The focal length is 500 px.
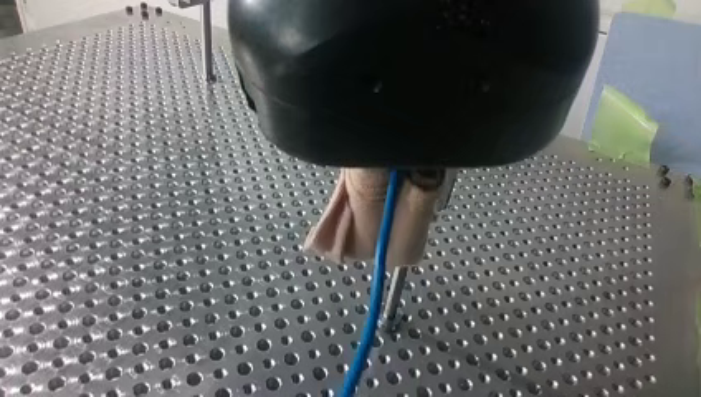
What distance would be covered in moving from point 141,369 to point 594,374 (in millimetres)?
282

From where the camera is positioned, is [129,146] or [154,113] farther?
[154,113]

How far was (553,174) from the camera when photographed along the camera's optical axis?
539 mm

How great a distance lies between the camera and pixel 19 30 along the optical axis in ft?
6.391

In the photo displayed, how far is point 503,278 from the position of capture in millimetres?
392

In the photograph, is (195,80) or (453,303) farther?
(195,80)

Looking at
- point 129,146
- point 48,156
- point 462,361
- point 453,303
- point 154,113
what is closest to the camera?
point 462,361

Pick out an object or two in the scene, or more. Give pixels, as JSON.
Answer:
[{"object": "blue cable", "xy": [376, 306]}]

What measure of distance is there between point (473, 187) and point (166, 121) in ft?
1.044

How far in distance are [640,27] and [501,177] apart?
581 mm

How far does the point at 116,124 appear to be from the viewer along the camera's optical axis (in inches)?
19.62

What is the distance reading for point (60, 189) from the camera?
1.333 feet

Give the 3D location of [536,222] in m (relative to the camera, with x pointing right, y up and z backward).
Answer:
(0.165, -0.008, -0.461)

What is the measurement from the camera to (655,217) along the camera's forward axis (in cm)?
49.7

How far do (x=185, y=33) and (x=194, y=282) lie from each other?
0.501 meters

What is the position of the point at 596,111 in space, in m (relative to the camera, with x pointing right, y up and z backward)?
(0.307, 0.131, -0.647)

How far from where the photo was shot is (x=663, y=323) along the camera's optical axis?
0.378 m

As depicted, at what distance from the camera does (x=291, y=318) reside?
332 mm
